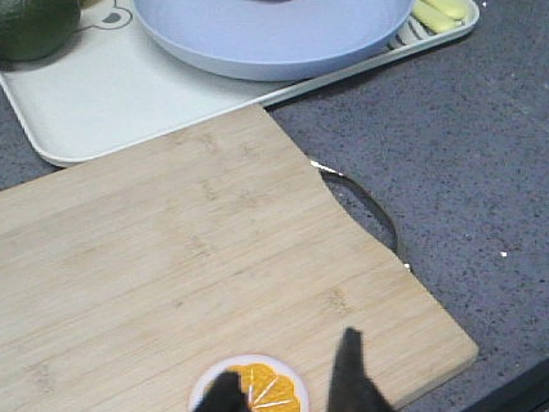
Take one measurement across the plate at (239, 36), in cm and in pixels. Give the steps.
True span ≈ 17.8 cm
Opposite edges: (154, 37), (391, 37)
Span in the image = 391 − 154 = 237 px
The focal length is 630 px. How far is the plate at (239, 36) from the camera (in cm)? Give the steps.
Distance from the camera = focal length × true span / span in the image = 630 × 17.8 / 237 = 47.3 cm
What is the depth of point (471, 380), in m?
0.34
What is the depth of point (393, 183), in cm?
42.6
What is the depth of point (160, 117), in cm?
45.8
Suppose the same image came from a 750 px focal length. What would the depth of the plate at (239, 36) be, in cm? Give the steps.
Distance from the camera = focal length × true span / span in the image = 750 × 17.8 / 237 = 56.3 cm
